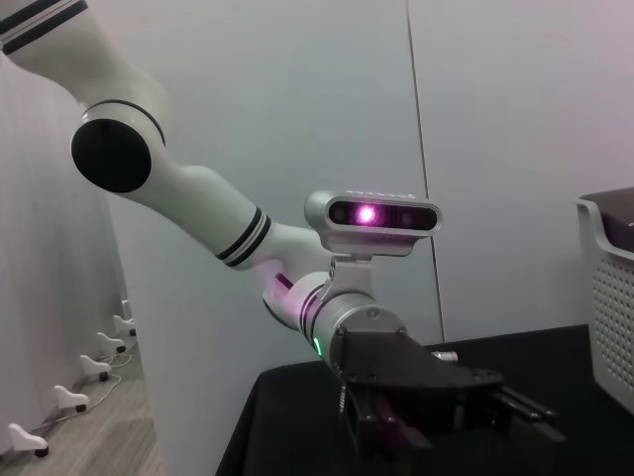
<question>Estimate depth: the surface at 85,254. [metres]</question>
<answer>~3.21 m</answer>
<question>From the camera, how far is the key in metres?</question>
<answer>Not in view</answer>
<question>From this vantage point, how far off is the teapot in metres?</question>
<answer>No teapot in view</answer>
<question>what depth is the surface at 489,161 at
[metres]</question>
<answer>~0.75 m</answer>
